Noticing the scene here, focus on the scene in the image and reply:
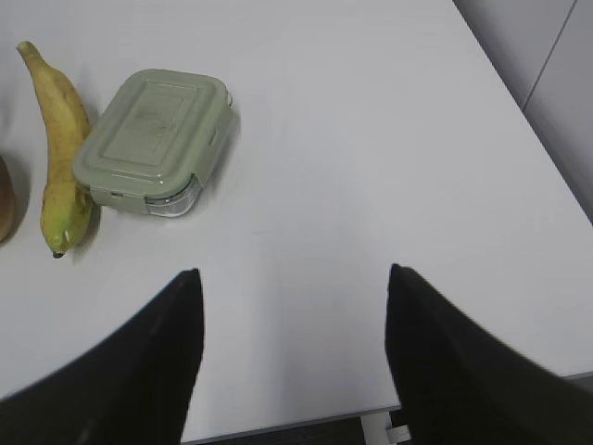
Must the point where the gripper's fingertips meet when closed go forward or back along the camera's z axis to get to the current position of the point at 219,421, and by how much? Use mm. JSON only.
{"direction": "forward", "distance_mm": 188}

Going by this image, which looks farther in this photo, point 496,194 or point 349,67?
point 349,67

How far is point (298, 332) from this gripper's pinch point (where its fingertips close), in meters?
0.23

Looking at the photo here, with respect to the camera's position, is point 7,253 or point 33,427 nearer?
point 33,427

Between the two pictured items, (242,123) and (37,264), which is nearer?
(37,264)

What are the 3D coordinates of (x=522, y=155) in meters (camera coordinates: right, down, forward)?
(0.209, -0.047, 0.429)

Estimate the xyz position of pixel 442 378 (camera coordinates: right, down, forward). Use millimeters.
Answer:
(26, 31, 83)

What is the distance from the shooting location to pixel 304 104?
47.8 cm

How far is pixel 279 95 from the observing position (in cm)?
48.7

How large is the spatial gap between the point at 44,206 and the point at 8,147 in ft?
0.44

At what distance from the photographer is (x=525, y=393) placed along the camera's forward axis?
6.7 cm

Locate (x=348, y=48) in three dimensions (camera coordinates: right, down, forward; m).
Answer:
(0.058, -0.181, 0.528)

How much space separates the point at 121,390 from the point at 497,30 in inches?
22.91

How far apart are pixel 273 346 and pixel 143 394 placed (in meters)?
0.27

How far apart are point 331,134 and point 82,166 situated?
0.23 m

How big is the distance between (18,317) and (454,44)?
1.670 feet

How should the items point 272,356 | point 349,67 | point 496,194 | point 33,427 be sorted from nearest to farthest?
point 33,427, point 272,356, point 496,194, point 349,67

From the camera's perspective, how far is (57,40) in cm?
55.4

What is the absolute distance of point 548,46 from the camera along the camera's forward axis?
0.45 meters

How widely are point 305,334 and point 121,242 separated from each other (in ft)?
0.58

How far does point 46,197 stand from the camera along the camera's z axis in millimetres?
373

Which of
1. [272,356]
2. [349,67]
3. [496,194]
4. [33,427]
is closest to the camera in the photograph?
[33,427]

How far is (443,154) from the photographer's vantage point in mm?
433

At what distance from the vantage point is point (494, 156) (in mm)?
429

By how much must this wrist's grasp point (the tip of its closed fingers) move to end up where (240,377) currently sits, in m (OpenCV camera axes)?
(-0.040, 0.097, 0.203)

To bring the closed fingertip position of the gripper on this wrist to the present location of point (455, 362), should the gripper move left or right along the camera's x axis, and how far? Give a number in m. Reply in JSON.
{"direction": "right", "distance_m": 0.028}

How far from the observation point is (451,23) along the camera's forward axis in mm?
547
